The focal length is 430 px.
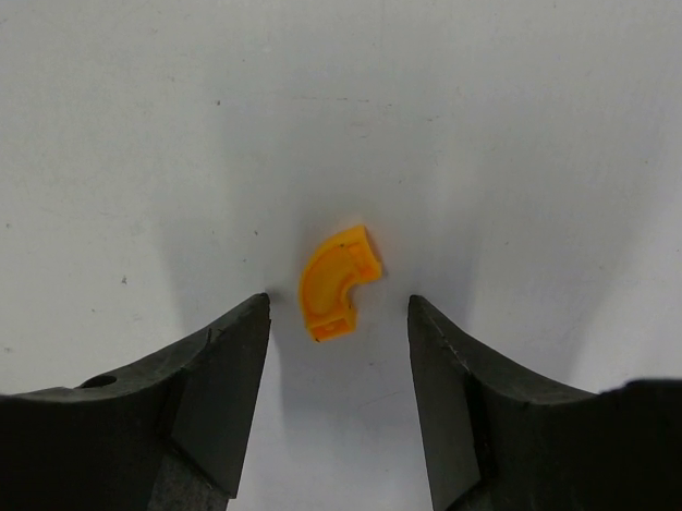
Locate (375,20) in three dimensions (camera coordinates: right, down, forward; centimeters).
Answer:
(0.9, -6.1, 10.9)

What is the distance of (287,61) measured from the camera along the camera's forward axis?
11.5cm

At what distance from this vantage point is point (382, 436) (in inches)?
7.12

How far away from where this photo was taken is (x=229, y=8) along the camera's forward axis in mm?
111

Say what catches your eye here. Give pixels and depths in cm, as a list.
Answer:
- white table (518,123): 11.7 cm

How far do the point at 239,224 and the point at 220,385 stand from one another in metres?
0.058

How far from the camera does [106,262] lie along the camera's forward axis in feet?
0.500

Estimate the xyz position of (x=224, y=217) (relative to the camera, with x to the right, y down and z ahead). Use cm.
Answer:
(-3.8, -1.2, 13.9)

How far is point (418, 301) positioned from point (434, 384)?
4.0cm

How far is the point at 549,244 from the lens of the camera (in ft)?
0.436

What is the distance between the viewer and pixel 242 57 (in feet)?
0.381

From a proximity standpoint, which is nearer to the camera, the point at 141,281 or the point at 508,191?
the point at 508,191

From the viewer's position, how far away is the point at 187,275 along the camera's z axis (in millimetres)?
152

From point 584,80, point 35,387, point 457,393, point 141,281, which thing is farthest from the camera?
point 35,387

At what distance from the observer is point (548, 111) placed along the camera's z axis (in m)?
0.115

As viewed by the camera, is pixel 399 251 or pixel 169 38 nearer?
pixel 169 38

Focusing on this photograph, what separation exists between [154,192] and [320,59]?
6.8 centimetres

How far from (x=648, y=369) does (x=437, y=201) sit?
104 mm
